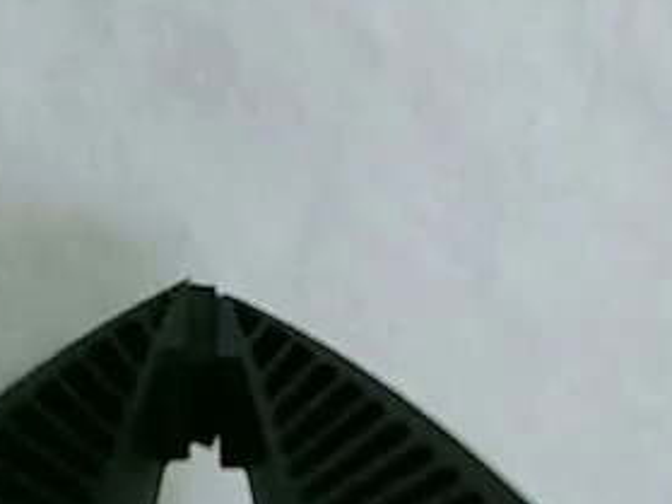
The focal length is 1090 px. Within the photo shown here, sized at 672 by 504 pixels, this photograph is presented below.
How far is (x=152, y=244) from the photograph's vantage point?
131 mm

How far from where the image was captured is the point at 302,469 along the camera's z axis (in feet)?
0.317

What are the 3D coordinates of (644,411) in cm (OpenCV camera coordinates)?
(3.7, 1.9, 13.7)

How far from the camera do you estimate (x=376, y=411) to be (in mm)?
103

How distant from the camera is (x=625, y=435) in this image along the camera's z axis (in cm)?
13.7

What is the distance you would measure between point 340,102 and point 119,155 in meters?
0.028

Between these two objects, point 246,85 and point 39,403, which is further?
point 246,85

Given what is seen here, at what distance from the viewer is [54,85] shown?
5.15 inches

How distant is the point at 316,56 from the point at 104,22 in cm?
2.7

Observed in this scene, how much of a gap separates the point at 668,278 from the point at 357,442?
0.188 ft

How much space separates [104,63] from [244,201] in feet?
0.079

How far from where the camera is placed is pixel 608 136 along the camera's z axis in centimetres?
13.7

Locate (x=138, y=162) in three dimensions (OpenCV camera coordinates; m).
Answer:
(-0.024, -0.011, 0.131)

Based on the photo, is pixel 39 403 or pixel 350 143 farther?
pixel 350 143

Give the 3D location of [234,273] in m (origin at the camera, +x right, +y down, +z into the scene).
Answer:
(-0.012, 0.003, 0.132)

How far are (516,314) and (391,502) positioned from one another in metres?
0.049

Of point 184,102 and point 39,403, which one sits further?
point 184,102

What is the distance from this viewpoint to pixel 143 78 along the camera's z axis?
13.2 cm

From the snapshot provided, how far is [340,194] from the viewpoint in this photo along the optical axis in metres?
0.134

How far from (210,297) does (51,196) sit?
2.5 cm

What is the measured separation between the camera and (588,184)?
137mm
